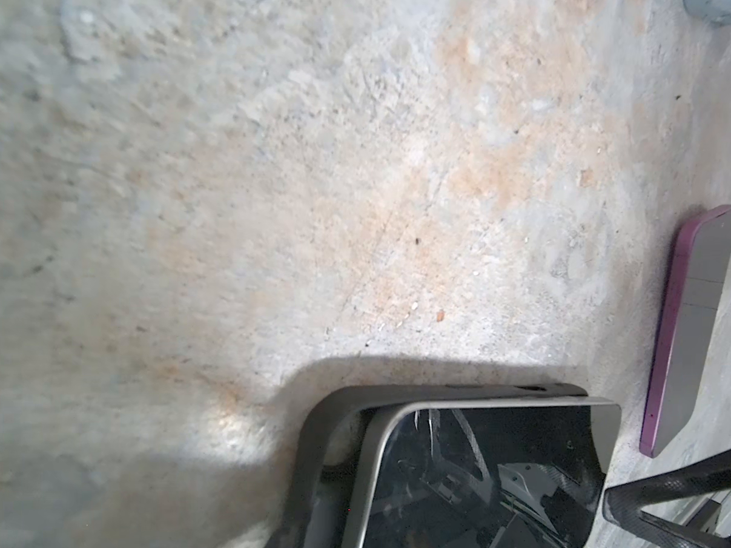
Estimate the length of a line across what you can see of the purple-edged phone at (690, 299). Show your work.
True size ≈ 14.7 cm
Opposite edges: (656, 455), (711, 209)
Size in pixels = √((711 − 656)² + (455 − 209)²) = 252 px
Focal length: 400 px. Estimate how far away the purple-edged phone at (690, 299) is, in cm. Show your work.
Distance = focal length × true size ÷ size in pixels = 400 × 14.7 ÷ 252 = 23.3 cm
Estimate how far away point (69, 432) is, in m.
0.074
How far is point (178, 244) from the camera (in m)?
0.078
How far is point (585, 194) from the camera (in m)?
0.162
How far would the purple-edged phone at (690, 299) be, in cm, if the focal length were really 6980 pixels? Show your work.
Distance = focal length × true size ÷ size in pixels = 6980 × 14.7 ÷ 252 = 407.2 cm
